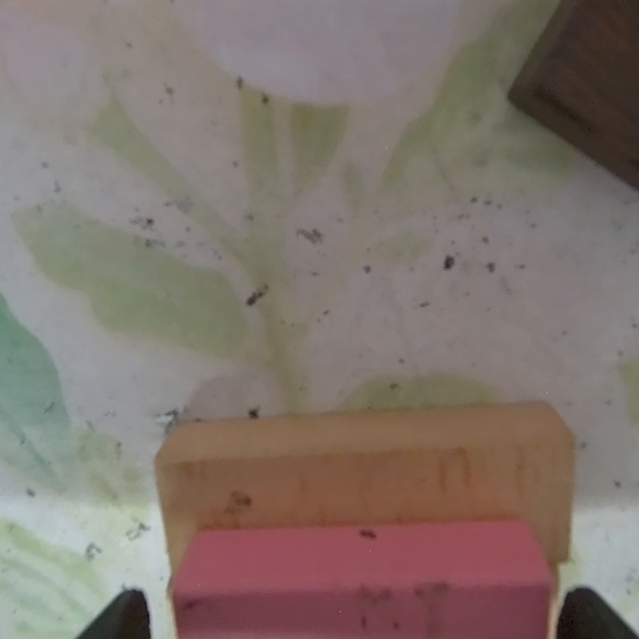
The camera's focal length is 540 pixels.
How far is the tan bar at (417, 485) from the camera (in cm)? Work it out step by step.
Real span ≈ 7.4 cm
Edges: (158, 486), (573, 485)
Span in pixels = √((573 - 158)² + (486 - 485)²) = 415 px
Depth = focal length × real span / span in pixels = 540 × 7.4 / 415 = 9.6 cm
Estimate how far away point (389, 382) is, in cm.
10.8
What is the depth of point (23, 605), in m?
0.12
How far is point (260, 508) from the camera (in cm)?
9.9
